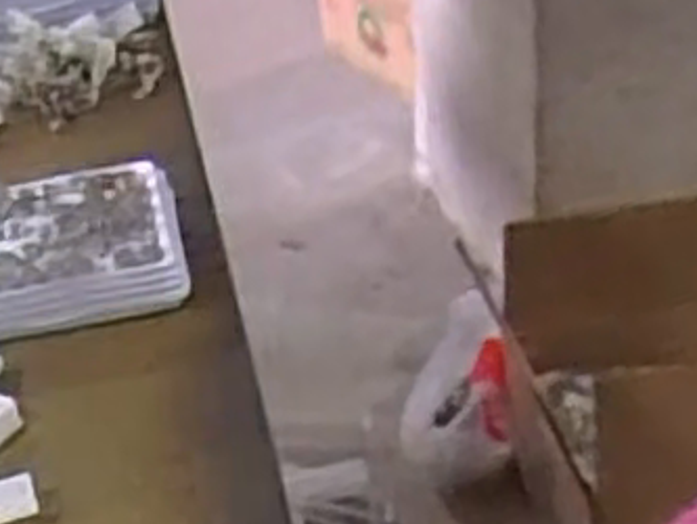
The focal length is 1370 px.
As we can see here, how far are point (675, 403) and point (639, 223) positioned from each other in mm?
240

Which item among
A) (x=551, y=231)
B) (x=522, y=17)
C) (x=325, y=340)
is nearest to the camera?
(x=551, y=231)

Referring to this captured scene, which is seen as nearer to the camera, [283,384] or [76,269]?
[76,269]

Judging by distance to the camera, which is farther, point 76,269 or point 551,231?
point 551,231

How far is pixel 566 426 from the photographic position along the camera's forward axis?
147.2cm

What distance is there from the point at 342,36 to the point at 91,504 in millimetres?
2139

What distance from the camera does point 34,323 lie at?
607mm

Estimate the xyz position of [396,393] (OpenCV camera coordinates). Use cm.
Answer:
(5.7, 17.0, 183.8)

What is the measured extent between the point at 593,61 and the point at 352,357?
48.1 cm

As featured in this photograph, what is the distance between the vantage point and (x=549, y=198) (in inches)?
76.02

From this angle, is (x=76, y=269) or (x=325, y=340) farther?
(x=325, y=340)

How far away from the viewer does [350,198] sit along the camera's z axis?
7.425ft

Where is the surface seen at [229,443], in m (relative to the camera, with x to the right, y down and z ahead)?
(-0.048, 0.073, 0.553)

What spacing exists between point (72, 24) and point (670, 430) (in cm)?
68.1

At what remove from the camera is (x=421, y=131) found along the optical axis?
2085 mm

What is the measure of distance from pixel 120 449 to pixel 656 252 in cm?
101.2

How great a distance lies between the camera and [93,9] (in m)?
0.89

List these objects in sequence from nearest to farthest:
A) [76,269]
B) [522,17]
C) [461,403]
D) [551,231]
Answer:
[76,269]
[551,231]
[461,403]
[522,17]

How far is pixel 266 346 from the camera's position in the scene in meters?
1.87

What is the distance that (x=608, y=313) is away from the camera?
148.7 centimetres

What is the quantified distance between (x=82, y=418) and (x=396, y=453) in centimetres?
111.5

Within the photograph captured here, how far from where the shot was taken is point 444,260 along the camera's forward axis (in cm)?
206.1

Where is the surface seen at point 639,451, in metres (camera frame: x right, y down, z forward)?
(0.246, 0.166, 1.286)
